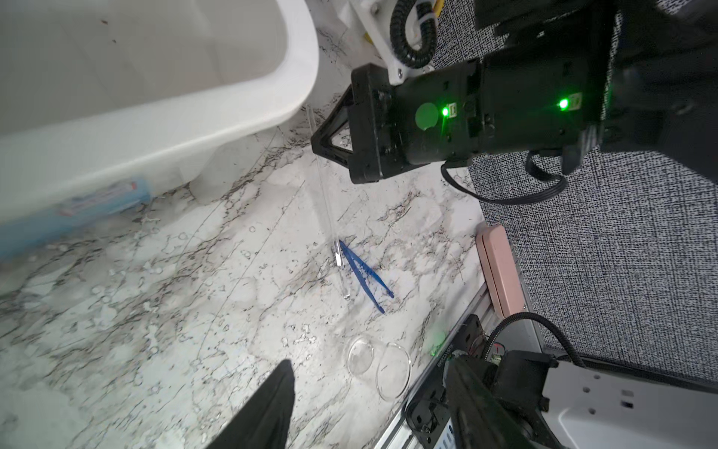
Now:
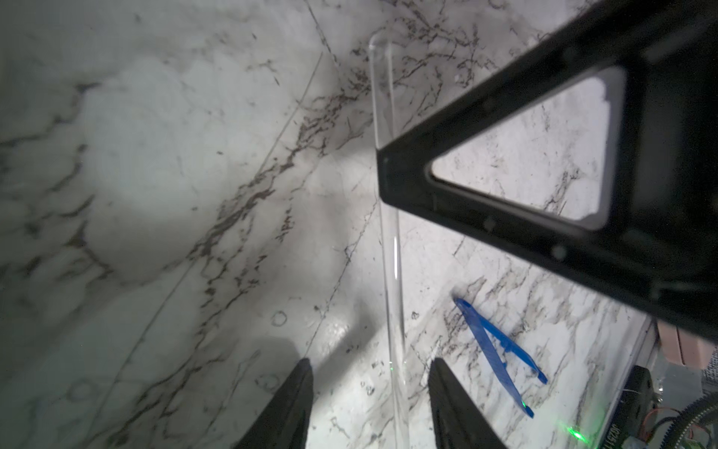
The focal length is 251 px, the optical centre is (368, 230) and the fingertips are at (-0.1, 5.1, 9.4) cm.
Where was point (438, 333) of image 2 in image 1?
[327, 255]
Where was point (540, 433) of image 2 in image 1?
[393, 329]
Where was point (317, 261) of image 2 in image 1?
[270, 210]
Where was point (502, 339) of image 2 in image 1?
[367, 269]
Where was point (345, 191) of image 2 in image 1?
[284, 184]
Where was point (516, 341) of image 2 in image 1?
[376, 272]
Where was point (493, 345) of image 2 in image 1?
[360, 271]
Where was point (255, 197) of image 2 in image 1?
[246, 181]
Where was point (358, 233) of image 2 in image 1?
[288, 202]
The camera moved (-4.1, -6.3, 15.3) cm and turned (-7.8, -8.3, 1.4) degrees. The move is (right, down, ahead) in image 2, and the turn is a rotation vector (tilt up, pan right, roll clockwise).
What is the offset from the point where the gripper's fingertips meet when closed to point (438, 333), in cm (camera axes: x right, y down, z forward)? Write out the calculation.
In image 1: (327, 255)
Lens distortion: small
Without the rotation = (327, 255) rotated by (7.8, 8.3, -1.4) degrees = (364, 221)
Shift in y = 221 - 333 = -112 px
Pixels from centre = 221 - 230 = -9 px
Depth = (focal length × move down - pixels from centre × move ahead) / shift = (251 × (-6.3) - (-9) × 15.3) / (-112) = (-1581.3 - (-137.7)) / (-112) = -1443.6 / (-112) = 12.9 cm
Right of the camera ≈ 3.6 cm
Down from the camera ≈ 4.9 cm
Offset = (right, down, depth) - fingertips = (3.6, 4.9, 12.9) - (-0.1, 5.1, 9.4) = (3.7, -0.2, 3.5) cm
Would the fingertips close on that exact spot? no
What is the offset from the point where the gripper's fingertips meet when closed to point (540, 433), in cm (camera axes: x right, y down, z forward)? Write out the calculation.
In image 1: (393, 329)
Lens distortion: small
Without the rotation = (393, 329) rotated by (7.8, 8.3, -1.4) degrees = (431, 292)
Shift in y = 292 - 433 = -141 px
Pixels from centre = 292 - 230 = 62 px
Depth = (focal length × move down - pixels from centre × move ahead) / shift = (251 × (-6.3) - 62 × 15.3) / (-141) = (-1581.3 - 948.6) / (-141) = -2529.9 / (-141) = 17.9 cm
Right of the camera ≈ 12.3 cm
Down from the camera ≈ 13.6 cm
Offset = (right, down, depth) - fingertips = (12.3, 13.6, 17.9) - (-0.1, 5.1, 9.4) = (12.4, 8.5, 8.5) cm
Would the fingertips close on that exact spot? no
